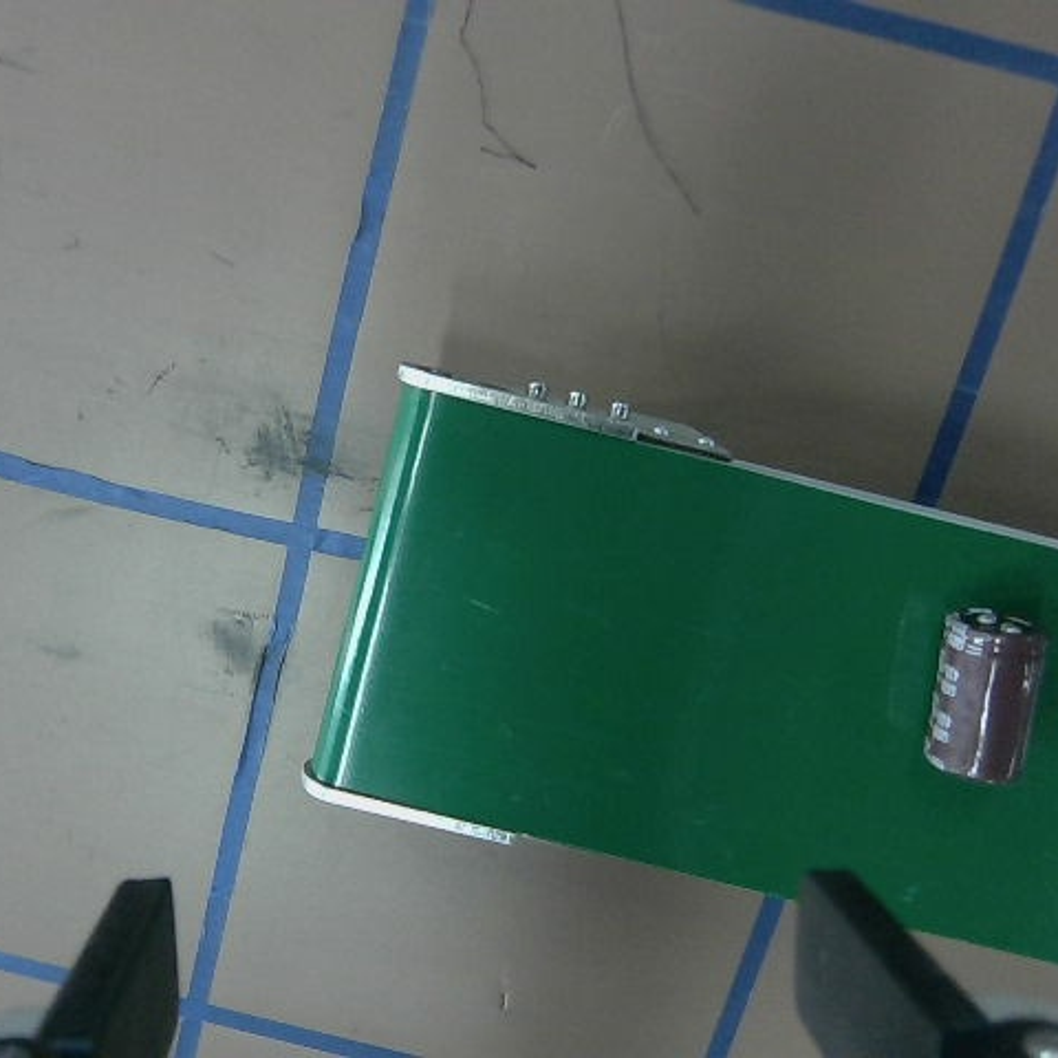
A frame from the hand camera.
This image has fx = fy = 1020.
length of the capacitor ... 5.7 cm.
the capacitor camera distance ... 33.4 cm.
